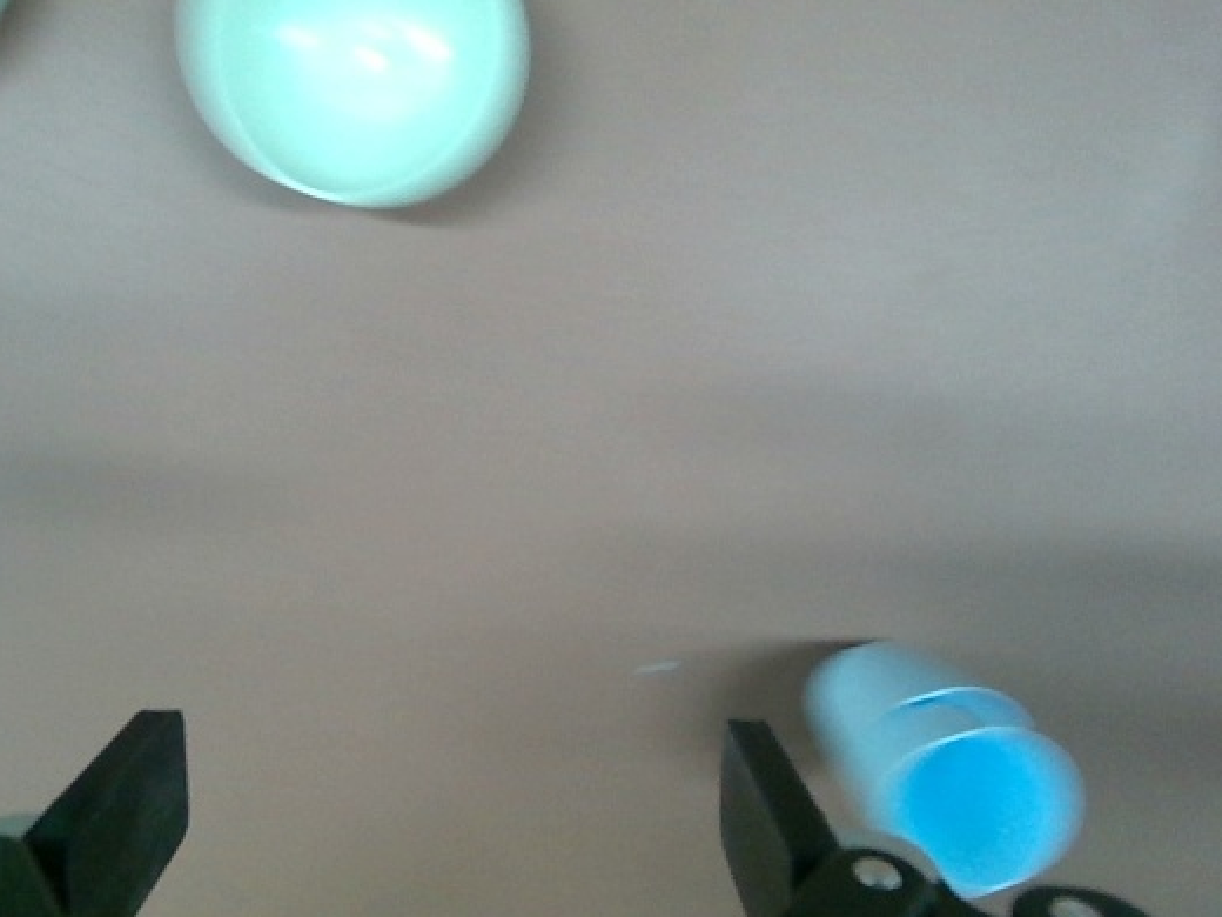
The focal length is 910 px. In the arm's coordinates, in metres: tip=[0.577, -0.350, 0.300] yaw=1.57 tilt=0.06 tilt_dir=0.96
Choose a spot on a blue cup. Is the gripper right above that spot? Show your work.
Blue cup: at (945, 767)
Where the gripper would land: (463, 472)
Offset right in the picture ~ 0.218 m
Offset up in the picture ~ -0.131 m
Picture right, in the arm's axes = (cos(yaw), sin(yaw)) = (cos(1.57), sin(1.57)) = (0.001, 1.000)
Picture up, in the arm's axes = (-sin(yaw), cos(yaw)) = (-1.000, 0.001)
Move = offset right * picture right + offset up * picture up = 0.218 * (0.001, 1.000) + (-0.131) * (-1.000, 0.001) = (0.131, 0.218) m
New position = tip + move = (0.577, -0.350) + (0.131, 0.218) = (0.708, -0.132) m
Distance to move = sqrt(0.131**2 + 0.218**2) = 0.254 m
Lined up (within 0.02 m)? 0.254 >= 0.02, so no
